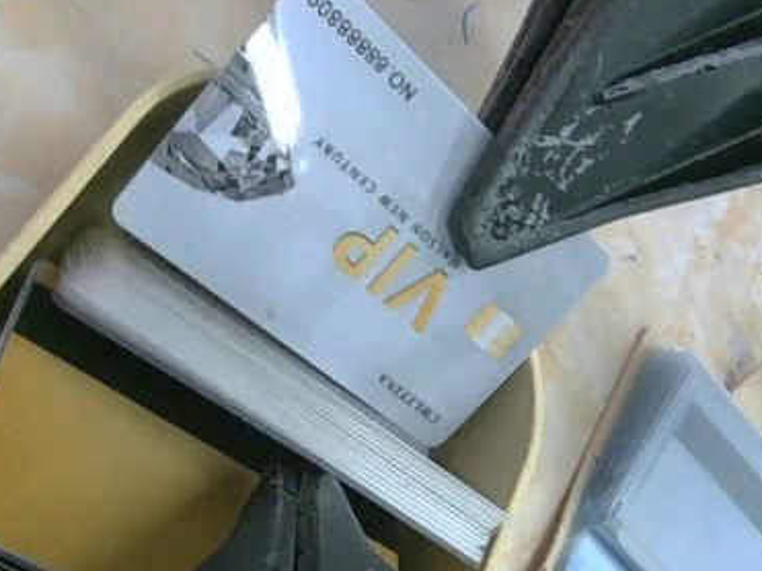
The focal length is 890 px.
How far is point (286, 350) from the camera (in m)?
0.161
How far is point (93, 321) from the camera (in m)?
0.144
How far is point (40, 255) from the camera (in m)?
0.140
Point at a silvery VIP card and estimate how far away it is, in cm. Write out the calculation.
Pixel: (292, 194)
Edges: (275, 335), (466, 106)
Size in pixels = sqrt((466 - 275)^2 + (335 - 106)^2) = 298 px
Physical size: about 5.2 cm
Depth = focal length * physical size / size in pixels = 890 * 5.2 / 298 = 15.5 cm
